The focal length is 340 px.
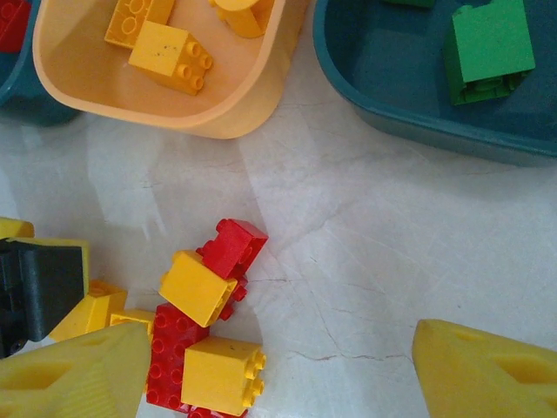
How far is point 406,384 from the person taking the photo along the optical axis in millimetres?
197

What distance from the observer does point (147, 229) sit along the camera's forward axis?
0.840 ft

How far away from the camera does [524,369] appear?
0.070 metres

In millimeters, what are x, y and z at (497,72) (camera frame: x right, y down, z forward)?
(109, -67, 166)

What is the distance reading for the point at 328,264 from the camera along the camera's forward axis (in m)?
0.216

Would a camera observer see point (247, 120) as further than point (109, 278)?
No

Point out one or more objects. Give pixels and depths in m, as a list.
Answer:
- orange-yellow tub (217,121): 0.182 m

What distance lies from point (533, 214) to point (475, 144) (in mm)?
70

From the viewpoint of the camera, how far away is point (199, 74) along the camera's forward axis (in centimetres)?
24.3

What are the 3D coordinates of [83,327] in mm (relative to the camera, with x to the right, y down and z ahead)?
(-126, 78, 224)

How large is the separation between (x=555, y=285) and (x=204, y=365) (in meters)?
0.199

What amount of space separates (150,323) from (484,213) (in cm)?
21.6

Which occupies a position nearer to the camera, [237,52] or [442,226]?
[442,226]

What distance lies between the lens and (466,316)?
19.1 centimetres

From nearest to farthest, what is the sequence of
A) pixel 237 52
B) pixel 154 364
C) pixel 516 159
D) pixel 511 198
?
pixel 516 159 < pixel 511 198 < pixel 154 364 < pixel 237 52

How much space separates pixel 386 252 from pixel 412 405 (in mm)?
88

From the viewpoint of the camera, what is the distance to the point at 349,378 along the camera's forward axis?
206 mm

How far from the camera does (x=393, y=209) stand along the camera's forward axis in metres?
0.208
